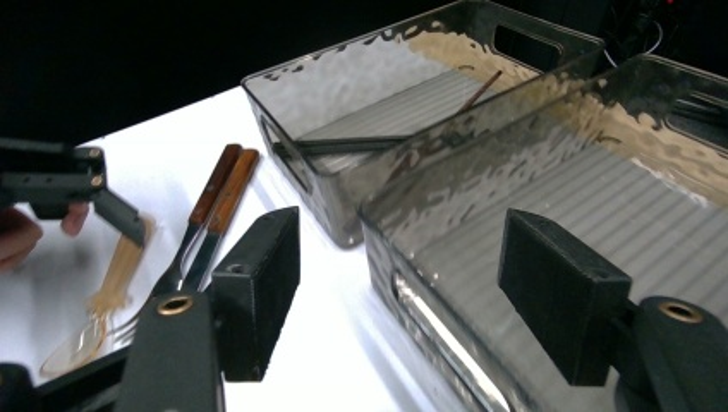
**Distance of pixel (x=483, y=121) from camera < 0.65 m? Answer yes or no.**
Yes.

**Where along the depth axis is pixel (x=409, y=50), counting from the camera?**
0.386 m.

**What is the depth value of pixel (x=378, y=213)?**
Roughly 0.212 m.

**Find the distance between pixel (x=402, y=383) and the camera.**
I'd say 0.208 m.

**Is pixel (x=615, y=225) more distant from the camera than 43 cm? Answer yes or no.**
No.

